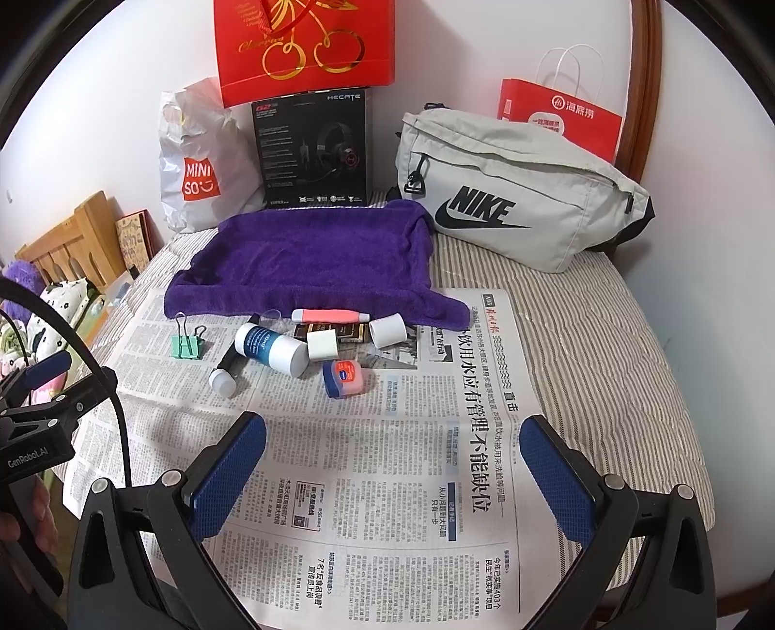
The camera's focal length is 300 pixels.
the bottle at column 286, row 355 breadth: 0.033 meters
